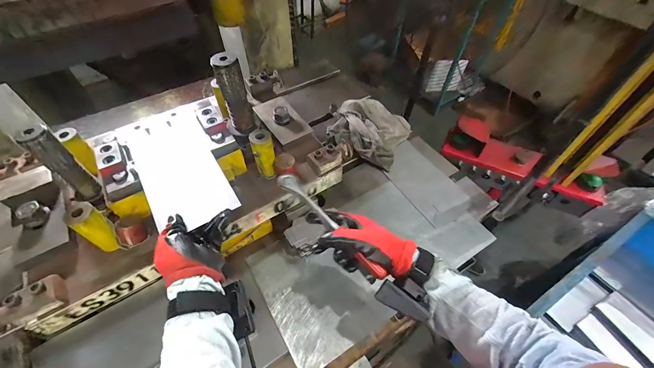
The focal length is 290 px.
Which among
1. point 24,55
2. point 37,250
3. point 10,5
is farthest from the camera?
point 37,250

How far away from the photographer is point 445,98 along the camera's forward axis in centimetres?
266.0

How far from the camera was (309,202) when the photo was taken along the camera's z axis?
0.452m

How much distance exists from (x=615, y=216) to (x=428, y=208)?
108.0 centimetres

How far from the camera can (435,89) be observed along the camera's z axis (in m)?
2.381

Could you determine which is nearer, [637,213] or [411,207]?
[411,207]

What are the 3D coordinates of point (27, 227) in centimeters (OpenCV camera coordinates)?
(-53.0, 7.7, 51.9)

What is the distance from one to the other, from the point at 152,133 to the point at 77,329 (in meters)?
0.342

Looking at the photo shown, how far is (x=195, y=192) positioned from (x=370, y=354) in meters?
1.142

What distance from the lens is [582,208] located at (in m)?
1.139

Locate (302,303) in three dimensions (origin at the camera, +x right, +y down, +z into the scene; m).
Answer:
(-0.047, 0.232, 0.569)

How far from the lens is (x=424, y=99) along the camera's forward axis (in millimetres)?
2710

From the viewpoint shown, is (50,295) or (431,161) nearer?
(50,295)

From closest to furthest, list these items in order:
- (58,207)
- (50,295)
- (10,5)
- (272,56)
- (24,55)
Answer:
(10,5)
(24,55)
(50,295)
(58,207)
(272,56)

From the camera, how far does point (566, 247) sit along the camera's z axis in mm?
1431

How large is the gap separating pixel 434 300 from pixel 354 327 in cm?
22.9

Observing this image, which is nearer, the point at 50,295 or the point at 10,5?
the point at 10,5

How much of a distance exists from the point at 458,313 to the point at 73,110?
2150 mm

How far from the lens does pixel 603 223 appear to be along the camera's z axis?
1.226m

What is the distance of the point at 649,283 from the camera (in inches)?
48.13

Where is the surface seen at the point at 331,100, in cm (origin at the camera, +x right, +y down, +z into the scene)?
(1.7, -29.7, 104.8)

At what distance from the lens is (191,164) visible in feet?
1.693

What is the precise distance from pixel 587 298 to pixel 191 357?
1.593 meters
